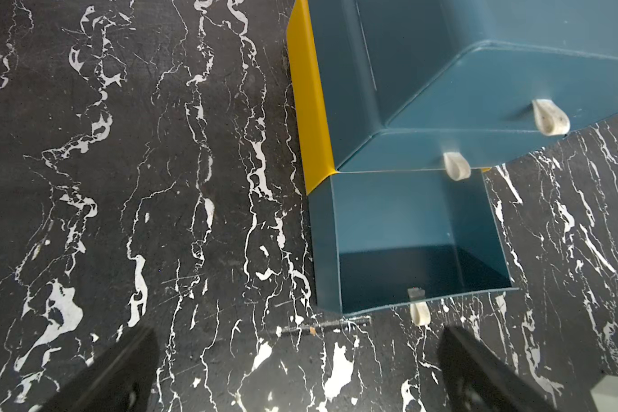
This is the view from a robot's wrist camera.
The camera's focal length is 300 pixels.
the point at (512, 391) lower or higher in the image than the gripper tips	lower
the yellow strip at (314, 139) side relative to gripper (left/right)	right
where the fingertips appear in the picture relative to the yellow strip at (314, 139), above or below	below
